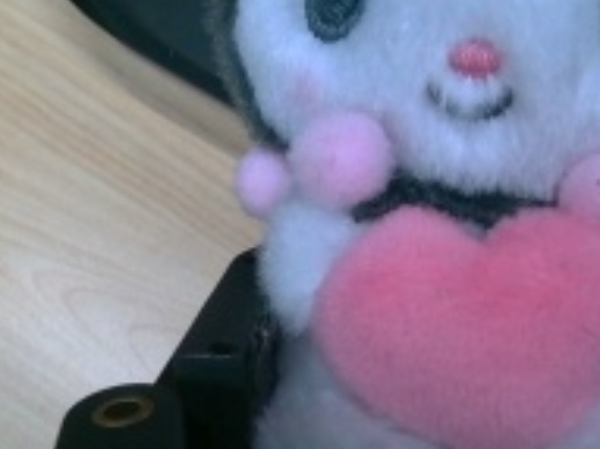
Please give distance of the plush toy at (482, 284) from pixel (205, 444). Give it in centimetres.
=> They're about 3.6 cm apart.
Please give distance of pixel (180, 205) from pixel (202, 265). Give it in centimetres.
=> They're about 2.5 cm apart.
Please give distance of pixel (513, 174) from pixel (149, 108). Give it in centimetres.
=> They're about 23.4 cm apart.
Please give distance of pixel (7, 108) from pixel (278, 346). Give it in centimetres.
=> They're about 24.7 cm apart.
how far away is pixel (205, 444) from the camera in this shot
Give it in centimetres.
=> It's about 7.6 cm away.
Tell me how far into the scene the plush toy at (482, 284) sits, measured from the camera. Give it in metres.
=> Maybe 0.062 m.
